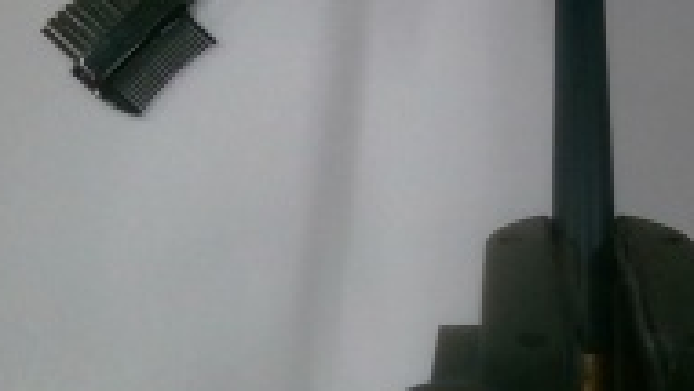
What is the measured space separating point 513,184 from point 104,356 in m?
0.088

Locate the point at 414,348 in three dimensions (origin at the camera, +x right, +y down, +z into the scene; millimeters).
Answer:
(14, 31, 160)

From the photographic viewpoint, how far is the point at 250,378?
16.1 centimetres

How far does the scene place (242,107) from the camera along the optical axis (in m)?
0.175

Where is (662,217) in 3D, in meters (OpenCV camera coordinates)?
(0.069, 0.005, 0.164)

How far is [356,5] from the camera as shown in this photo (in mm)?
180

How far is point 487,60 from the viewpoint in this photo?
0.175m

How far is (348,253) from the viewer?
0.544ft

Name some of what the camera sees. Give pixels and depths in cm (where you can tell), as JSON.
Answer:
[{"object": "black brow comb-and-brush", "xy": [147, 23], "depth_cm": 17.6}, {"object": "dark shaft", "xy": [582, 104]}]

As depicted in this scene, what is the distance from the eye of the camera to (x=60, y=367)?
0.163 m

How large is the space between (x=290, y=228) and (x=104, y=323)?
0.040m

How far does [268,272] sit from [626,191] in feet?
0.256

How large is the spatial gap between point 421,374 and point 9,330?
0.080 m

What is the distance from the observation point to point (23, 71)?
0.587ft

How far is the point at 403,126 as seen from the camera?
172 mm
